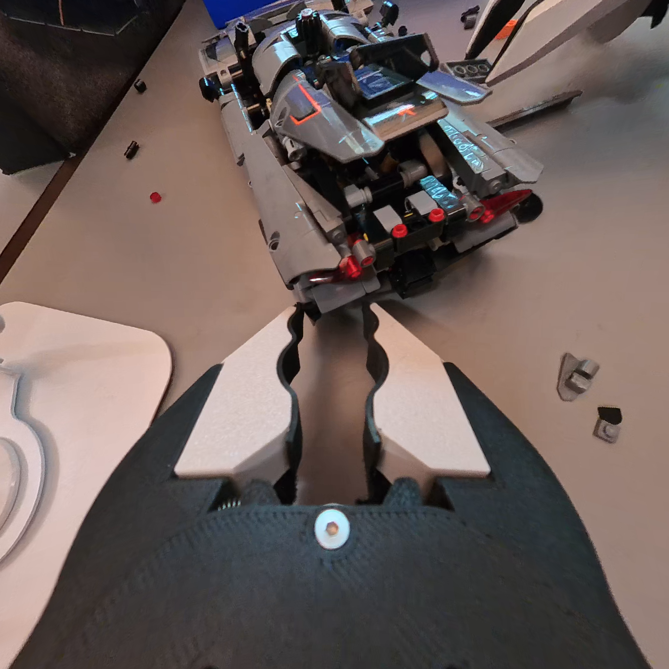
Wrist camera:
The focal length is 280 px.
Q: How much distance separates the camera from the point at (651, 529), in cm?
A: 12
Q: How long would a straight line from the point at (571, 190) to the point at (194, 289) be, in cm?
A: 25
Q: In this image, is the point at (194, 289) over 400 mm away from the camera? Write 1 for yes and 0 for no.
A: 0
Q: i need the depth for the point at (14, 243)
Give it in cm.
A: 23
